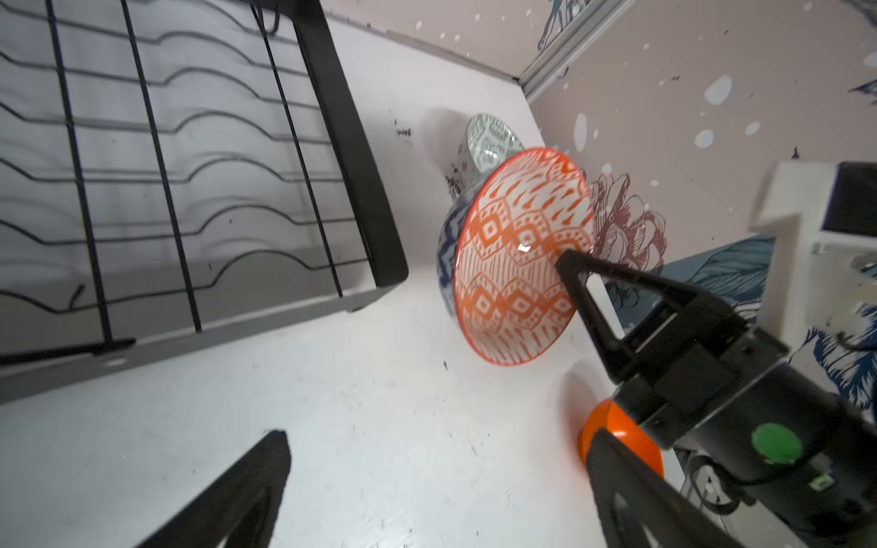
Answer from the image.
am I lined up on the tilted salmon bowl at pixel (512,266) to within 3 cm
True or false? false
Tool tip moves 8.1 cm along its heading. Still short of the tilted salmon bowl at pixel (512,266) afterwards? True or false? true
